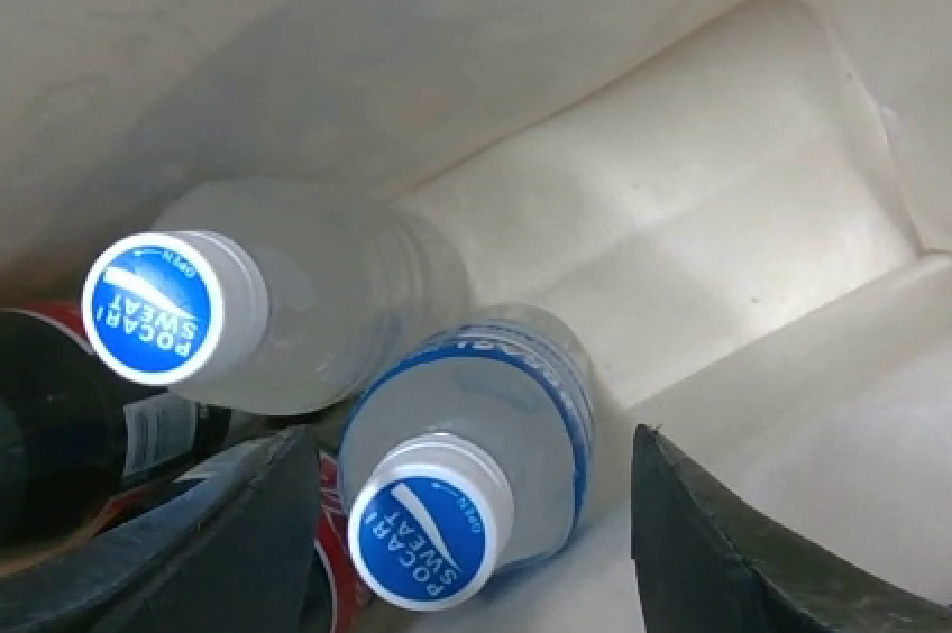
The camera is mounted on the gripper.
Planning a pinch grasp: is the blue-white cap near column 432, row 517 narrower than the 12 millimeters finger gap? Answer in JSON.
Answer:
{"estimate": false}
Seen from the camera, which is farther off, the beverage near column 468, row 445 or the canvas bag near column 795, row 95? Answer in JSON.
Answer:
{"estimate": "canvas bag"}
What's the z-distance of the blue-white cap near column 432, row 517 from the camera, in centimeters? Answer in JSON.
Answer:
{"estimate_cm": 16.6}
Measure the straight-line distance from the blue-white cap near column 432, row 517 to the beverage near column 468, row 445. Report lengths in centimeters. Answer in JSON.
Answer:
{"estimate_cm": 1.9}
